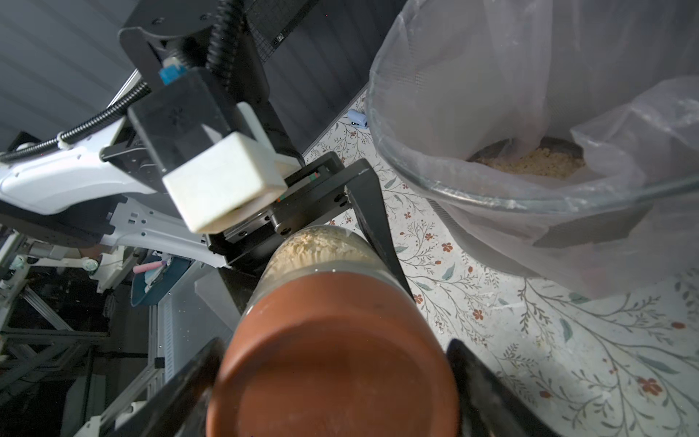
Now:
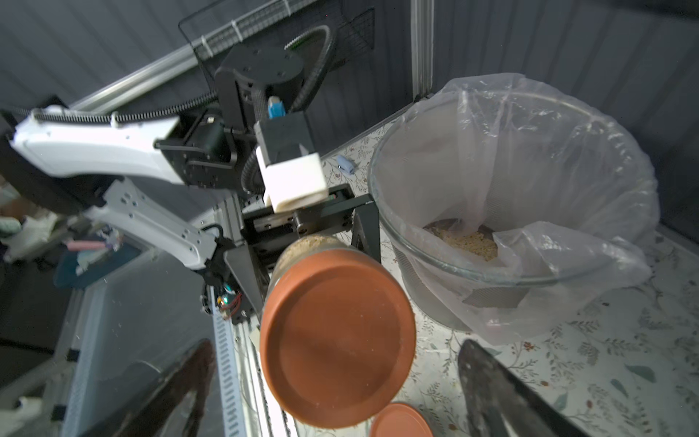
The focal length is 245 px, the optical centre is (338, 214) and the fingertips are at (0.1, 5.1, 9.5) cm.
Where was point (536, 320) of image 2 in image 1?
[669, 248]
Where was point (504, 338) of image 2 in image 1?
[608, 281]
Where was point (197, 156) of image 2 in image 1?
[146, 156]
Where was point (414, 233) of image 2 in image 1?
[439, 167]
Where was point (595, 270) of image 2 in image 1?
out of view
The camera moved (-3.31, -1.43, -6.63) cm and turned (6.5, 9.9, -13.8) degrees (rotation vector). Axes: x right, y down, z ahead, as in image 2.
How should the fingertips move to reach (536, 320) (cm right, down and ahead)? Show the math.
Same point in image 1: (669, 248)
Lens distortion: small
Without the rotation = (669, 248) rotated by (-6.5, -9.9, 13.8) degrees = (563, 331)
Shift in x = 563 − 536 = 27 px
Pixels from centre = 563 − 338 = 225 px
Depth = (focal length × move right − pixels from centre × move ahead) ÷ shift = (245 × (-3.31) − 225 × (-6.63)) ÷ 27 = (-810.95 − (-1491.75)) ÷ 27 = 680.8 ÷ 27 = 25.2 cm
Right of the camera ≈ 20.4 cm
Down from the camera ≈ 10.2 cm
From the fingertips = (right, down, depth) − fingertips = (20.4, 10.2, 25.2) − (0.1, 5.1, 9.5) = (20.3, 5.1, 15.7) cm
Would the fingertips close on that exact spot? no
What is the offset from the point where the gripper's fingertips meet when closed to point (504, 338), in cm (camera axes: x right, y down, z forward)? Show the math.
Same point in image 1: (608, 281)
Lens distortion: small, but non-square pixels can throw off triangulation
Estimated depth ≈ 25.1 cm
Right of the camera ≈ 17.0 cm
Down from the camera ≈ 11.8 cm
From the fingertips = (right, down, depth) − fingertips = (17.0, 11.8, 25.1) − (0.1, 5.1, 9.5) = (16.9, 6.7, 15.6) cm
Would the fingertips close on that exact spot? no
